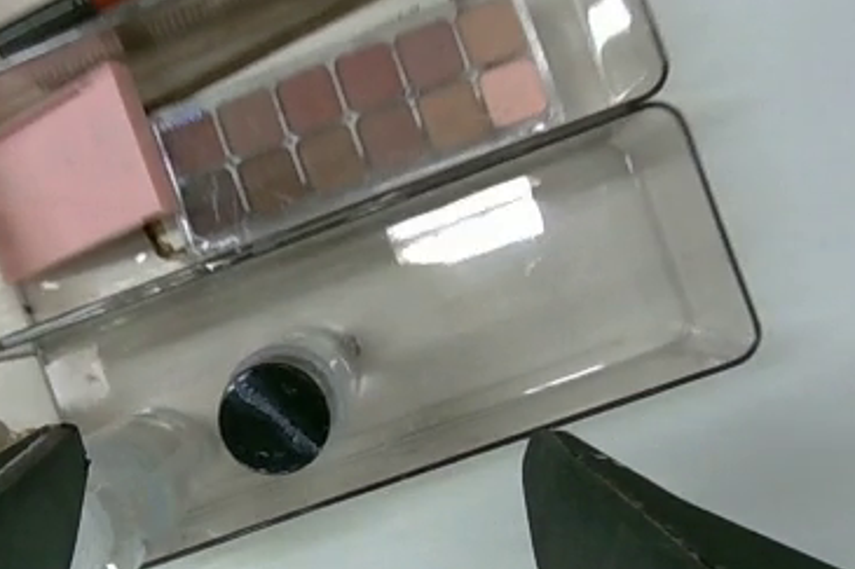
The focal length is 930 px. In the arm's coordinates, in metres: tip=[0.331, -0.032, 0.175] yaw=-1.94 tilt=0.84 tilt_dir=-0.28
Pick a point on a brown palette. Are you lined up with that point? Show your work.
Brown palette: at (439, 90)
Spot straight below the gripper: (340, 390)
Offset right in the picture ≈ 0.028 m
Offset up in the picture ≈ 0.091 m
Picture right, in the arm's axes = (cos(yaw), sin(yaw)) = (cos(-1.94), sin(-1.94)) = (-0.361, -0.933)
Picture up, in the arm's axes = (-sin(yaw), cos(yaw)) = (0.933, -0.361)
Move = offset right × picture right + offset up × picture up = 0.028 × (-0.361, -0.933) + 0.091 × (0.933, -0.361) = (0.075, -0.059) m
Goal = tip + move = (0.331, -0.032) + (0.075, -0.059) = (0.406, -0.091) m
Length of the move = √(0.075² + (-0.059)²) = 0.095 m
Lined up (within 0.02 m)? 0.095 ≥ 0.02, so no
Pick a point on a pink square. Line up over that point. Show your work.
Pink square: at (69, 181)
Spot straight below the gripper: (340, 390)
Offset right in the picture ≈ -0.093 m
Offset up in the picture ≈ 0.064 m
Picture right, in the arm's axes = (cos(yaw), sin(yaw)) = (cos(-1.94), sin(-1.94)) = (-0.361, -0.933)
Picture up, in the arm's axes = (-sin(yaw), cos(yaw)) = (0.933, -0.361)
Move = offset right × picture right + offset up × picture up = -0.093 × (-0.361, -0.933) + 0.064 × (0.933, -0.361) = (0.093, 0.064) m
Goal = tip + move = (0.331, -0.032) + (0.093, 0.064) = (0.424, 0.032) m
Length of the move = √(0.093² + 0.064²) = 0.113 m
Lined up to begin with (within 0.02 m)? 0.113 ≥ 0.02, so no
